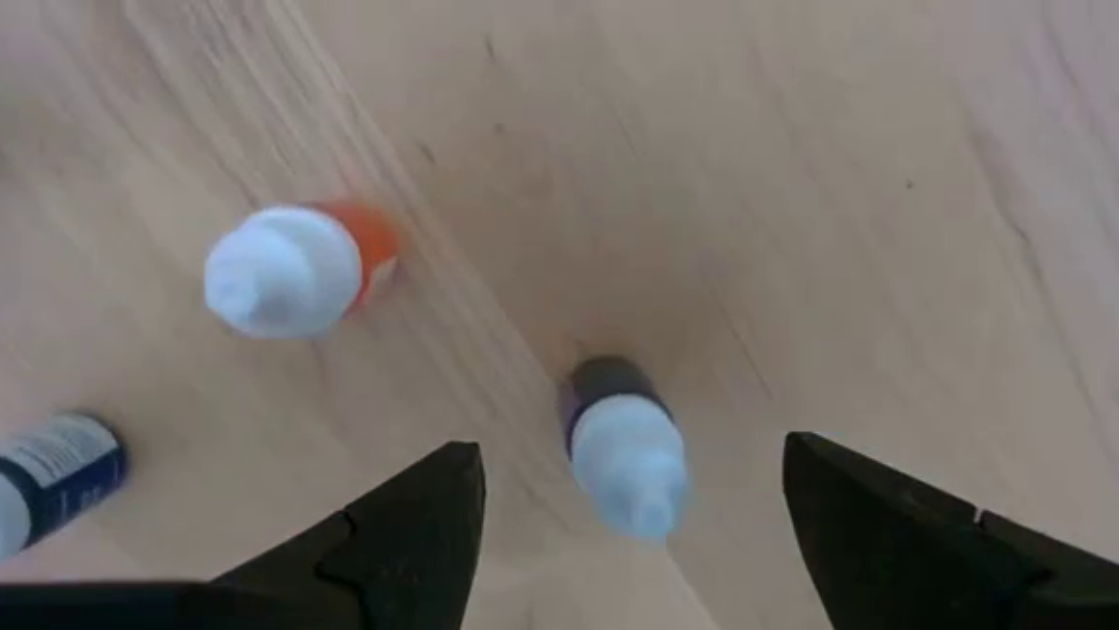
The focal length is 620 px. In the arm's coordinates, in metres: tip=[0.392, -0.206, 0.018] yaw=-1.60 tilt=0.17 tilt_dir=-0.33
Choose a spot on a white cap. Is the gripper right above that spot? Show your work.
White cap: at (621, 447)
Where the gripper would land: (637, 455)
Error right in the picture ≈ -0.005 m
Error up in the picture ≈ 0.008 m
Picture right, in the arm's axes = (cos(yaw), sin(yaw)) = (cos(-1.60), sin(-1.60)) = (-0.029, -1.000)
Picture up, in the arm's axes = (-sin(yaw), cos(yaw)) = (1.000, -0.029)
Move = error right × picture right + error up × picture up = -0.005 × (-0.029, -1.000) + 0.008 × (1.000, -0.029) = (0.008, 0.005) m
New position = tip + move = (0.392, -0.206) + (0.008, 0.005) = (0.400, -0.201) m
Length of the move = √(0.008² + 0.005²) = 0.009 m
Lined up (within 0.02 m)? 0.009 < 0.02, so yes
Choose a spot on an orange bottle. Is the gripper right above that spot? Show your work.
Orange bottle: at (297, 270)
Where the gripper would land: (637, 455)
Error right in the picture ≈ -0.047 m
Error up in the picture ≈ 0.034 m
Picture right, in the arm's axes = (cos(yaw), sin(yaw)) = (cos(-1.60), sin(-1.60)) = (-0.029, -1.000)
Picture up, in the arm's axes = (-sin(yaw), cos(yaw)) = (1.000, -0.029)
Move = error right × picture right + error up × picture up = -0.047 × (-0.029, -1.000) + 0.034 × (1.000, -0.029) = (0.035, 0.046) m
New position = tip + move = (0.392, -0.206) + (0.035, 0.046) = (0.427, -0.160) m
Length of the move = √(0.035² + 0.046²) = 0.058 m
Lined up (within 0.02 m)? 0.058 ≥ 0.02, so no
